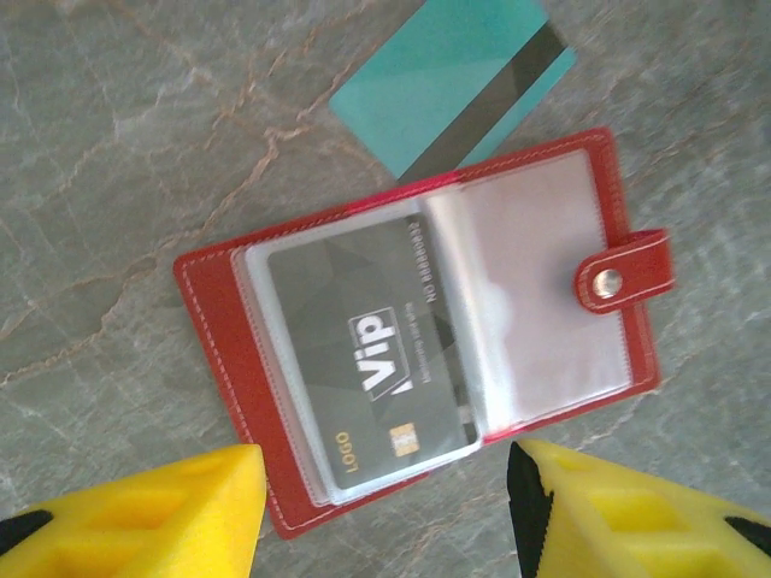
The grey VIP card located at [374, 349]: nearer than 30 mm to the end effector's fingertips?
no

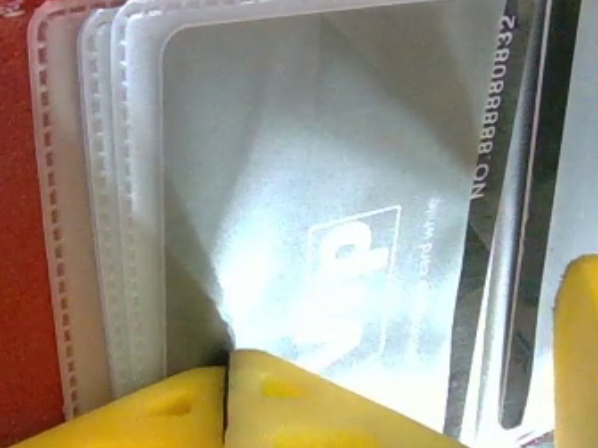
The silvery card located at [341, 238]: nearer than 37 mm to the end effector's fingertips?
yes

